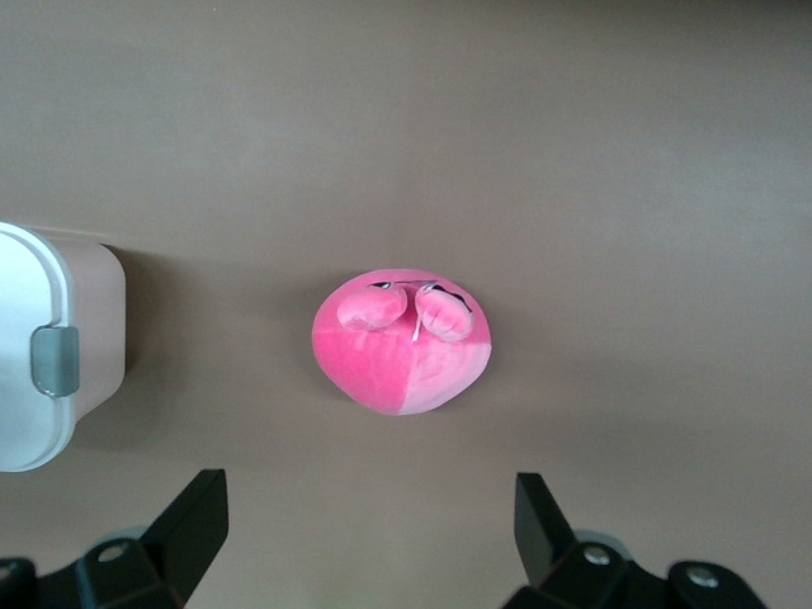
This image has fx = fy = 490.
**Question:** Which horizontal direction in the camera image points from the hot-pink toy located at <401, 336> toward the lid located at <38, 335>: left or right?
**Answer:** left

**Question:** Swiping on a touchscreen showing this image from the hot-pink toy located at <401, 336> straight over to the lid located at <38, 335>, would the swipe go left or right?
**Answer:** left

